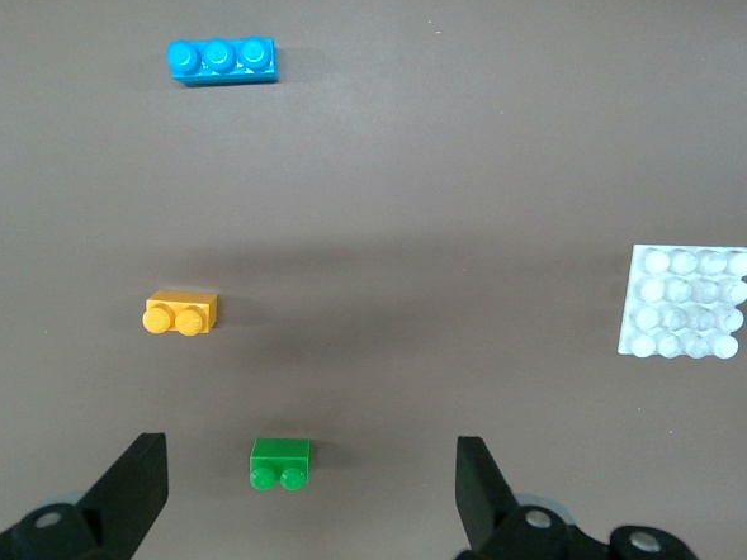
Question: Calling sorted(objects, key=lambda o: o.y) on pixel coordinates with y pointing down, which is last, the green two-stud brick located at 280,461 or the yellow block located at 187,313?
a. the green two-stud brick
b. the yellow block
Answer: a

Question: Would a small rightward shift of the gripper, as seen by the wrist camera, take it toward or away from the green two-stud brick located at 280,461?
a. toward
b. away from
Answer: b

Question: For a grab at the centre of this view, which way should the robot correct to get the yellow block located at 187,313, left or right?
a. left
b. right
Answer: a

